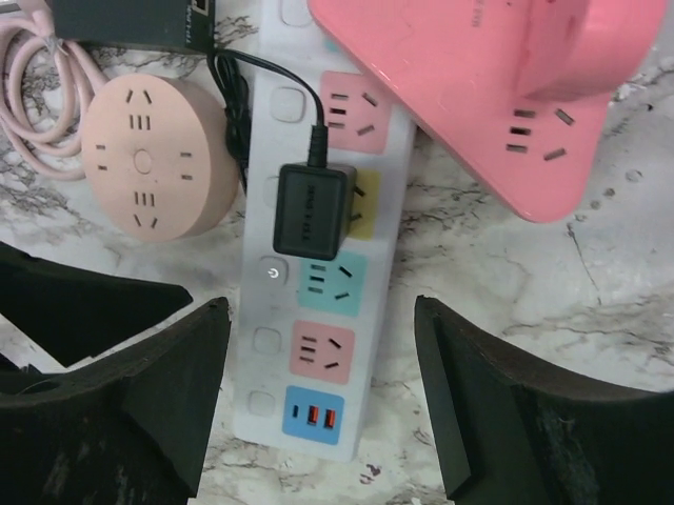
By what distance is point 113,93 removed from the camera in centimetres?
24.1

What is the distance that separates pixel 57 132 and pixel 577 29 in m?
0.321

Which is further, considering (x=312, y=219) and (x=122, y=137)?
(x=122, y=137)

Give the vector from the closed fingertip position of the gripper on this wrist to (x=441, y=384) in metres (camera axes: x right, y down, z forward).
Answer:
(0.034, 0.016, -0.035)

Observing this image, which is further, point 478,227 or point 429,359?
point 478,227

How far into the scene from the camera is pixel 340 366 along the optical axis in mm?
226

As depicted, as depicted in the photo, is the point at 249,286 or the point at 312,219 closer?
the point at 312,219

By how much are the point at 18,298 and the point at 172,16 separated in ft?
0.543

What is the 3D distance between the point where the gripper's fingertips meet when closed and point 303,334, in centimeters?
8.0

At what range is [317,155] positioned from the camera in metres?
0.153

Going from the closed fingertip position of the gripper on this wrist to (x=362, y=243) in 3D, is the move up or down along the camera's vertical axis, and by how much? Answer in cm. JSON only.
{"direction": "up", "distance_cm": 2.5}

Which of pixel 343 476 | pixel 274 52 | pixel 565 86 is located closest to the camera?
pixel 565 86

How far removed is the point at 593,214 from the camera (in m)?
0.195

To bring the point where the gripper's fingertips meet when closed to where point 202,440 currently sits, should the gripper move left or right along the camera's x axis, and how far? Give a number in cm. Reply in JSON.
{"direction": "left", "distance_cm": 3.4}

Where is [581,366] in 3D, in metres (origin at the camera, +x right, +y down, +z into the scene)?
(0.126, 0.058, 0.213)

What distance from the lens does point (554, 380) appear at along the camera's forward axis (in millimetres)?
74

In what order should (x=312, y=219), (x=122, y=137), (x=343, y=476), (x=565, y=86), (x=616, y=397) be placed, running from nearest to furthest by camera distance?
(x=616, y=397) < (x=565, y=86) < (x=312, y=219) < (x=122, y=137) < (x=343, y=476)

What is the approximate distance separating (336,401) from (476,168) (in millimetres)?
147

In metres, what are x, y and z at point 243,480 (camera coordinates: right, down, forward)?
(-0.076, 0.177, 0.322)

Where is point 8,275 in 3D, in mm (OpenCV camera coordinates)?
(-156, 9, 191)

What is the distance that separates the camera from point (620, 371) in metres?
0.207

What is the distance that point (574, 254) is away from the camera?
202 mm

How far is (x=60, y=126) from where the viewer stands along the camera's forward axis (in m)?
0.285

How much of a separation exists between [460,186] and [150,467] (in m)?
0.182

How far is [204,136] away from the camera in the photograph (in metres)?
0.227

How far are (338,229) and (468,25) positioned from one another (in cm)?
8.8

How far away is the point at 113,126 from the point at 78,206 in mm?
102
